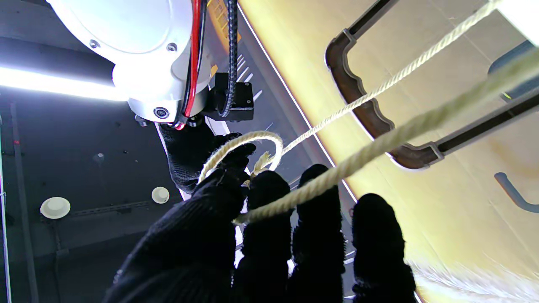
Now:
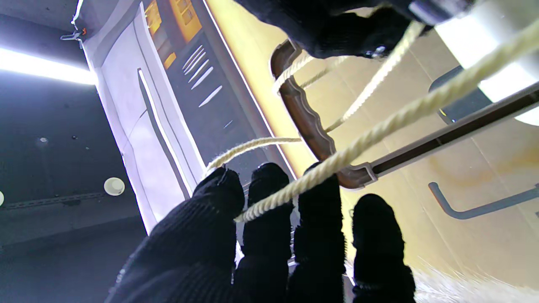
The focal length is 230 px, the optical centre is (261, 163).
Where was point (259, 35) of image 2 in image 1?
[296, 37]
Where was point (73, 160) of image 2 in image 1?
[125, 172]
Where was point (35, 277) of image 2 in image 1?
[94, 278]
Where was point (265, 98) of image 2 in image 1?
[306, 98]
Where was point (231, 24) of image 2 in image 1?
[269, 31]
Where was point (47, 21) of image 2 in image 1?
hidden
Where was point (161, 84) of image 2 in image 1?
hidden
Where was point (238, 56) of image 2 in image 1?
[277, 60]
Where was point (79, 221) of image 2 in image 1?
[130, 227]
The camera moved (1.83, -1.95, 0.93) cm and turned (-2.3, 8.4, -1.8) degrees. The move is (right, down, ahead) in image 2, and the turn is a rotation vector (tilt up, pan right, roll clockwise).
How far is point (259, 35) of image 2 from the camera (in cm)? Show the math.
Match in image 1: (296, 37)
Lens distortion: small
With the camera's turn undone = (296, 37) rotated by (2.3, -8.4, 1.8) degrees = (267, 27)
Disparity in x = 267 − 259 = 8 px, too small to triangulate
Depth ≈ 46.9 cm
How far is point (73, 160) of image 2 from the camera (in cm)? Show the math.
Match in image 1: (125, 172)
Lens distortion: small
With the camera's turn undone = (125, 172) rotated by (2.3, -8.4, 1.8) degrees = (75, 158)
Disparity in x = 75 − 73 = 2 px, too small to triangulate
Depth ≈ 212.2 cm
